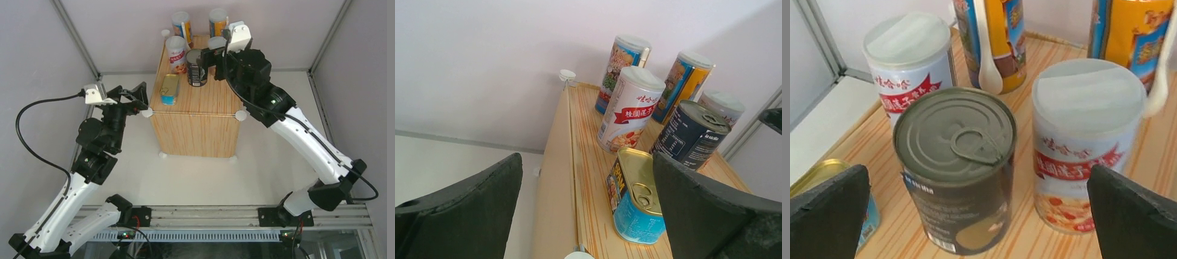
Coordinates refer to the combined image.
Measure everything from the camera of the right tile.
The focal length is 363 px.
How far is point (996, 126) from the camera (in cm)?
22.0
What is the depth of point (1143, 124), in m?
0.344
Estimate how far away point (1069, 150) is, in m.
0.209
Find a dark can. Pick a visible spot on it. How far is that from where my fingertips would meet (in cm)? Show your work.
Where the fingertips would meet: at (978, 171), depth ≈ 14.9 cm
Dark can: at (957, 168), depth ≈ 20.2 cm
Ahead = object depth − fingertip depth = 20.2 − 14.9 = 5.3 cm
Right of the fingertips ≈ -1.2 cm
Down from the fingertips ≈ 0.4 cm
Distance = √(ahead² + right² + down²) = √(5.3² + (-1.2)² + 0.4²) = 5.4 cm
